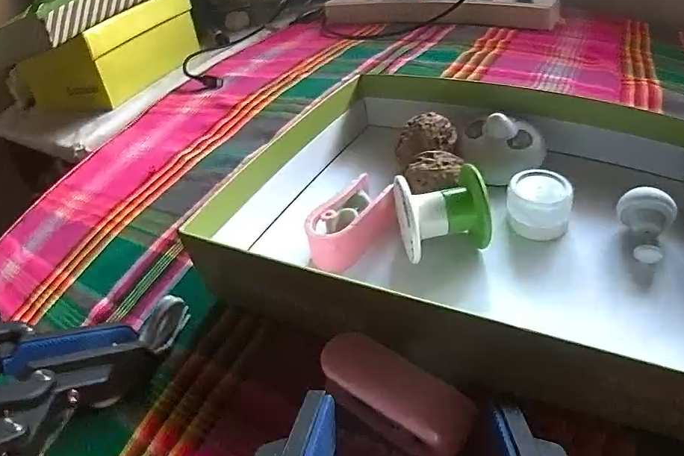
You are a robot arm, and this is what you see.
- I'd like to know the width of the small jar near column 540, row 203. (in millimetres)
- I'd estimate 27mm.
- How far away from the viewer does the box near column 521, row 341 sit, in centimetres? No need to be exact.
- The depth is 11cm.
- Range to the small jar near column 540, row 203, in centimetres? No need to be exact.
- The camera is 17cm from the small jar near column 540, row 203.
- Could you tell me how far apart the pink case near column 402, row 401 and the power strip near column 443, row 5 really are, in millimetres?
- My estimate is 422mm.
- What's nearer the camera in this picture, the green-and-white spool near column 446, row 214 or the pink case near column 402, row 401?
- The pink case is the nearer one.
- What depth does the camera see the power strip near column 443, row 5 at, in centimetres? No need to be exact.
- 40cm or so.
